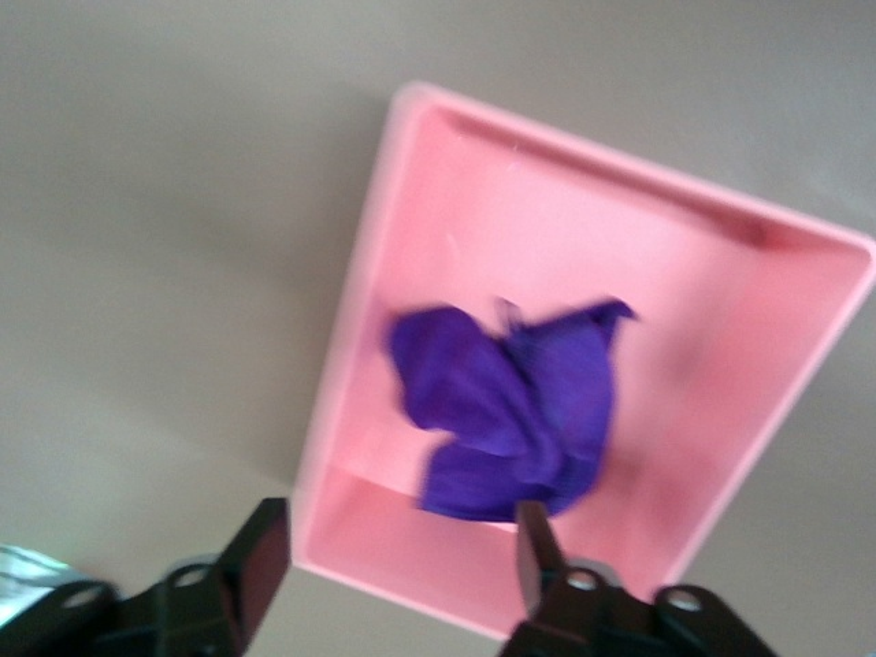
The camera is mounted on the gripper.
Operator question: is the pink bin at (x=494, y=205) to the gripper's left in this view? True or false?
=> False
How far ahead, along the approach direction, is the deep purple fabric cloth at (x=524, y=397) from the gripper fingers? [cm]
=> It's 20.3 centimeters.
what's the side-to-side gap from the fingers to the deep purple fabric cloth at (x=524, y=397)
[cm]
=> 7.0 centimeters to the right or so.
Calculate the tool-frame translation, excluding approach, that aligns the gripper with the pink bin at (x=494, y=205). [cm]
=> The gripper should go 5.0 centimeters to the right and 12.1 centimeters up.
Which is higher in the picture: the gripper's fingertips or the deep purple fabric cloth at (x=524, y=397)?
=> In the picture, the deep purple fabric cloth at (x=524, y=397) appears higher than the gripper's fingertips.
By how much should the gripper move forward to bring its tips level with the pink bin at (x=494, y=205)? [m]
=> Roughly 0.216 meters.
